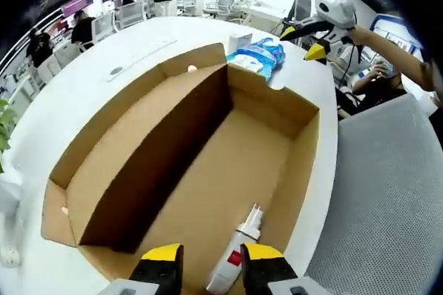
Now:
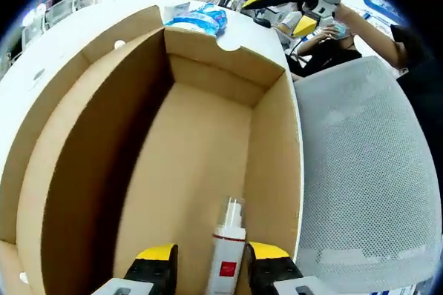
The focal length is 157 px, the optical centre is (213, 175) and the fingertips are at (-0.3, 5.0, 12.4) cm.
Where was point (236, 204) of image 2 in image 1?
[259, 210]
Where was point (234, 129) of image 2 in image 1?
[273, 155]
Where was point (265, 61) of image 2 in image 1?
[302, 100]
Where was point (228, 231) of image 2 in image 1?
[246, 229]
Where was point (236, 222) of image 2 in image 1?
[255, 224]
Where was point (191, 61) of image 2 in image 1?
[246, 93]
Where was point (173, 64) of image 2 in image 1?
[232, 93]
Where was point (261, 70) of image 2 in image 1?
[298, 108]
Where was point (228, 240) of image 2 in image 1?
[245, 235]
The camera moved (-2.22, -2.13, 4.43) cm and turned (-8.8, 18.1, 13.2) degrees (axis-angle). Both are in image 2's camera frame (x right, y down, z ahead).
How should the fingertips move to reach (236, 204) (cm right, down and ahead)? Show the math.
Match in image 1: (259, 210)
Lens distortion: too large to triangulate
Depth by eye ≈ 15.2 cm
Right of the camera = (x − centre x) × depth ÷ focal length = (236 − 213) × 15.2 ÷ 157 = 2.2 cm
Down from the camera = (y − centre y) × depth ÷ focal length = (204 − 175) × 15.2 ÷ 157 = 2.8 cm
From the fingertips = (right, down, depth) − fingertips = (2.2, 2.8, 15.2) − (-0.3, 5.0, 12.4) = (2.5, -2.2, 2.8) cm
Between the fingers? no
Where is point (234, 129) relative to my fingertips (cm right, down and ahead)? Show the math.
Match in image 1: (273, 155)
Lens distortion: too large to triangulate
Depth by eye ≈ 20.1 cm
Right of the camera ≈ 2.8 cm
Down from the camera ≈ -6.1 cm
From the fingertips = (right, down, depth) − fingertips = (2.8, -6.1, 20.1) − (-0.3, 5.0, 12.4) = (3.1, -11.1, 7.7) cm
Between the fingers? no
